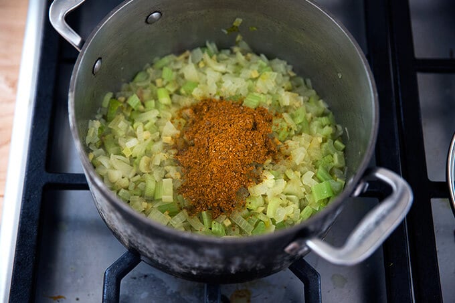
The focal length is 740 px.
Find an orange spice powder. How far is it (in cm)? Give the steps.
Pixel: (222, 154)
Edge pixels: (203, 210), (239, 104)
Apparent size = √((239 − 203)² + (210 − 104)²) = 112 px
True size ≈ 10.6 cm
Distance from the camera = focal length × true size ÷ apparent size = 740 × 10.6 ÷ 112 = 70.0 cm
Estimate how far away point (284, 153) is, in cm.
72.4
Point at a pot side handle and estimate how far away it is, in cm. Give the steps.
Pixel: (367, 226)
Edge pixels: (324, 258), (409, 188)
Apparent size = √((409 − 324)² + (258 − 188)²) = 110 px
True size ≈ 8.5 cm
Distance from the camera = focal length × true size ÷ apparent size = 740 × 8.5 ÷ 110 = 57.2 cm
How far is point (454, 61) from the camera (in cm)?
76.7
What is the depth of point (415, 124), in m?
0.740
